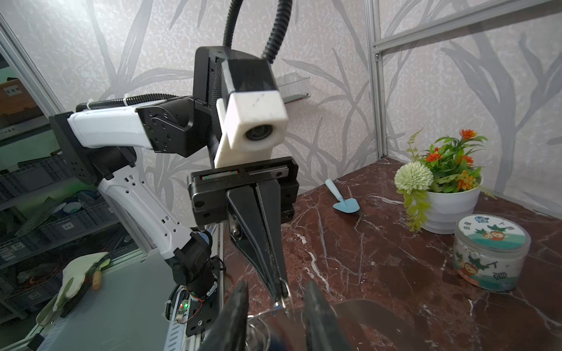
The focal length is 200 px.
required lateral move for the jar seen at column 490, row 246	Right
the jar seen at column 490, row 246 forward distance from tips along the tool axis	6 inches
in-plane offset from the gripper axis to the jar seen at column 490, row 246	13 inches to the right, then 5 inches down
